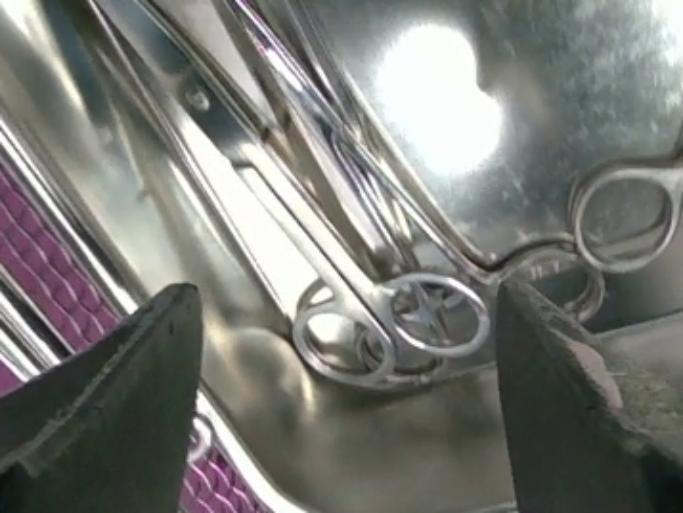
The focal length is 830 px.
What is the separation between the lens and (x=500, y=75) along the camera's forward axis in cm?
17.4

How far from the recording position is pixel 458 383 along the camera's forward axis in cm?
22.8

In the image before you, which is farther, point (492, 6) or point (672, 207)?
point (672, 207)

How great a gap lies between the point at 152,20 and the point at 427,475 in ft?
0.419

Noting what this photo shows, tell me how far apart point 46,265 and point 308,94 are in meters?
0.067

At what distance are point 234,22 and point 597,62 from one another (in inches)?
3.03

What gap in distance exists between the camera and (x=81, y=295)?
153 mm

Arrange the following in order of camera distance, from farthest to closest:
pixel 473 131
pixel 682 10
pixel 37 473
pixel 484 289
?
pixel 484 289 > pixel 473 131 > pixel 682 10 > pixel 37 473

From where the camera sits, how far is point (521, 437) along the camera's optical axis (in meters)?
0.124

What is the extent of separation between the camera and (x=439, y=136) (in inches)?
7.28

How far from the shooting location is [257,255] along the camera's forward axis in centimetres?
20.7

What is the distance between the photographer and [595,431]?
0.085 m

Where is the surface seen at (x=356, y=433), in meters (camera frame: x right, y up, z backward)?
(0.004, -0.046, -0.222)

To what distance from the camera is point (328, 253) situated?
205 mm

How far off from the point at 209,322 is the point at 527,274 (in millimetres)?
80

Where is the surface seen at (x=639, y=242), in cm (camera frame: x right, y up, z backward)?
(7.1, 0.4, -19.7)

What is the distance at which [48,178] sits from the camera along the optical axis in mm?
149

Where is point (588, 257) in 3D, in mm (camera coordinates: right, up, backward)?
(60, 0, -200)

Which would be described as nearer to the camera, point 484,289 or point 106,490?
point 106,490

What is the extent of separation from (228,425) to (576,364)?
4.11 inches

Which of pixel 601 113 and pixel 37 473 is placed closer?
pixel 37 473

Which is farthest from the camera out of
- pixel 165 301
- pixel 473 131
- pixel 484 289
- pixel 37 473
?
pixel 484 289

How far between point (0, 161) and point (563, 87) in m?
0.113
